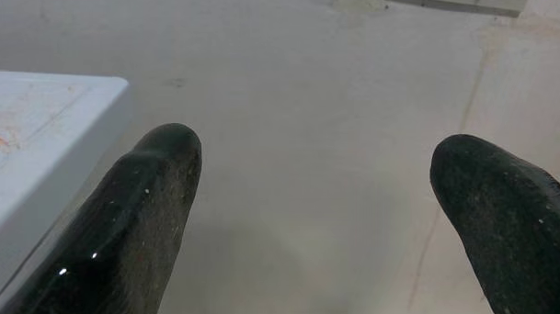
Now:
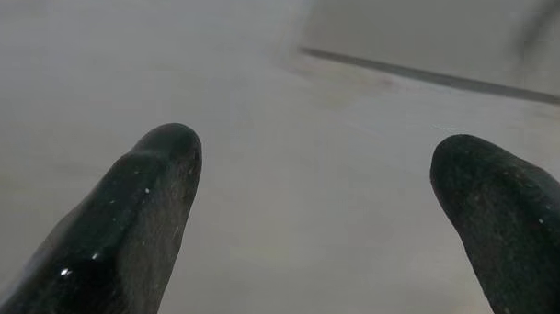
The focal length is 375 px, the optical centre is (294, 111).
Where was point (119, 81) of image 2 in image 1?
[184, 22]
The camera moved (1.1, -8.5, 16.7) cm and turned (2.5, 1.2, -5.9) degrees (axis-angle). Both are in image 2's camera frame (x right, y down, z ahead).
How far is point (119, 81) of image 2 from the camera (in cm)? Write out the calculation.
In image 1: (184, 22)
Lens distortion: small
Corrected for the turn = (184, 22) rotated by (-2.5, -1.2, 5.9) degrees = (185, 27)
Disparity in x = 185 - 119 = 66 px
Pixels from centre = 185 - 294 = -109 px
Depth = (focal length * move right - pixels from centre * move ahead) / disparity = (375 * 1.1 - (-109) * 16.7) / 66 = (412.5 - (-1820.3)) / 66 = 2232.8 / 66 = 33.8 cm
